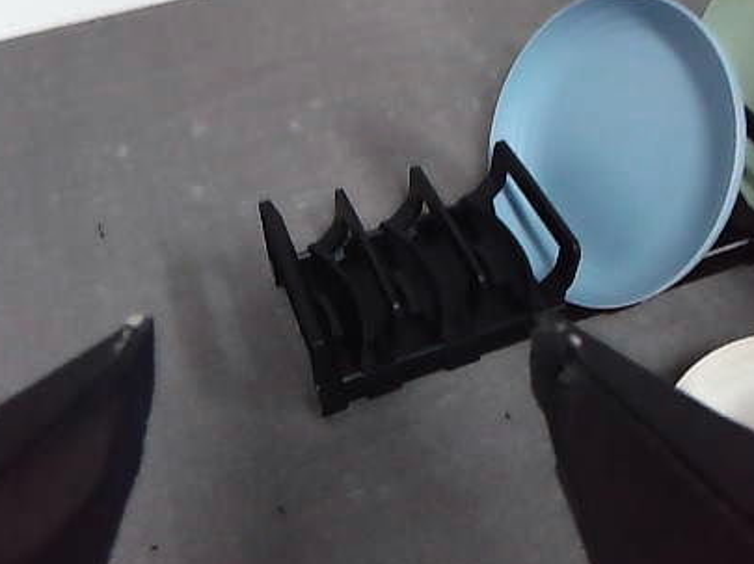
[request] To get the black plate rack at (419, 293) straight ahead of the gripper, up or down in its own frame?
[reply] down
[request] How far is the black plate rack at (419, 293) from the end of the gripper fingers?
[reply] around 43.2 centimeters
